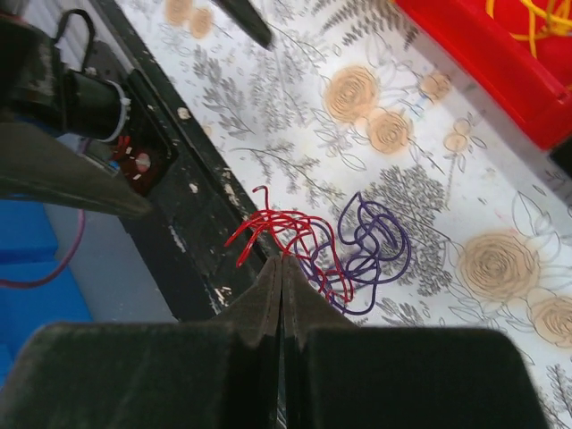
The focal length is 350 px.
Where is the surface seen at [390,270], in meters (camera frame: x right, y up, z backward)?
(0.069, -0.035, -0.235)

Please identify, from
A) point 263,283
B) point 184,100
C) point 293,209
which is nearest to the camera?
point 263,283

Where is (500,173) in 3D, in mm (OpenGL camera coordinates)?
(124, 26, -202)

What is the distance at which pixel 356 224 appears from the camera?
24.7cm

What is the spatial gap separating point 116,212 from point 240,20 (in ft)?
0.305

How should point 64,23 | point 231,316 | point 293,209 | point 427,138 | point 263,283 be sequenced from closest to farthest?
1. point 231,316
2. point 263,283
3. point 427,138
4. point 293,209
5. point 64,23

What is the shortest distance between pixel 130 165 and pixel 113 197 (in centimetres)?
24.9

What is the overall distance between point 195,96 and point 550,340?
0.325 meters

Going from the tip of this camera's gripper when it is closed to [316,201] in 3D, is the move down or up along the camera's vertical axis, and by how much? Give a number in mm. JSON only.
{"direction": "up", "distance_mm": 32}

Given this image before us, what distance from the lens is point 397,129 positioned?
23.3cm

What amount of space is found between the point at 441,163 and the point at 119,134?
32.5 centimetres

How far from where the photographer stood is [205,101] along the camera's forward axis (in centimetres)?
32.3

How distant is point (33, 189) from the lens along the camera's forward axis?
0.417 feet

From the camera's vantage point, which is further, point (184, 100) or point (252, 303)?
point (184, 100)

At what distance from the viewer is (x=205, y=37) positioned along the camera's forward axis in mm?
324

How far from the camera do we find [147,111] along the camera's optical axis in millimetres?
366

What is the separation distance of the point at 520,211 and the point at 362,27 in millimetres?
160

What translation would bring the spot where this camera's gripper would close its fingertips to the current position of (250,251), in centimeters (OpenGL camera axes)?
(-2.9, -0.9, -15.2)

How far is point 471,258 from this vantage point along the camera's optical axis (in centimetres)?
21.0

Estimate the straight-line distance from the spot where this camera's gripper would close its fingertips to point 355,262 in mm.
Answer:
111

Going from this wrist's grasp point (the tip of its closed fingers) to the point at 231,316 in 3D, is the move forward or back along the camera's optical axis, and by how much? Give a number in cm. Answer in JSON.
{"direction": "back", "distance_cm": 6.8}

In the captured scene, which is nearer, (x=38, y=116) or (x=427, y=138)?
(x=427, y=138)

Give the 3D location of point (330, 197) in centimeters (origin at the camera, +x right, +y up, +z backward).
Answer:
(3.2, 1.5, -25.8)

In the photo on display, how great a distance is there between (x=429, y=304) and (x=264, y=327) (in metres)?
0.178

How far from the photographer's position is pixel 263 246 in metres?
0.297

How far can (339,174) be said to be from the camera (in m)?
0.254

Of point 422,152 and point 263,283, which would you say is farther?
point 422,152
